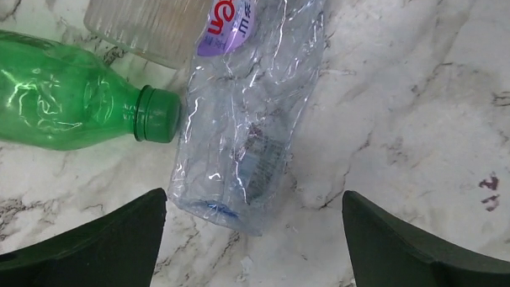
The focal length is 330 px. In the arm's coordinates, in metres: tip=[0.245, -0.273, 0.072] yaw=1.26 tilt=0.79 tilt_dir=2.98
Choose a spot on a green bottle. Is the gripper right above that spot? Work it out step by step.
Green bottle: at (62, 101)
Spot straight below the gripper: (270, 179)
Error right in the picture ≈ -0.096 m
Error up in the picture ≈ 0.045 m
Picture right, in the arm's axes = (cos(yaw), sin(yaw)) = (cos(1.26), sin(1.26)) = (0.306, 0.952)
Picture up, in the arm's axes = (-sin(yaw), cos(yaw)) = (-0.952, 0.306)
Move = error right × picture right + error up × picture up = -0.096 × (0.306, 0.952) + 0.045 × (-0.952, 0.306) = (-0.072, -0.078) m
Goal = tip + move = (0.245, -0.273) + (-0.072, -0.078) = (0.173, -0.351) m
Length of the move = √((-0.072)² + (-0.078)²) = 0.106 m
Lined up (within 0.02 m)? 0.106 ≥ 0.02, so no
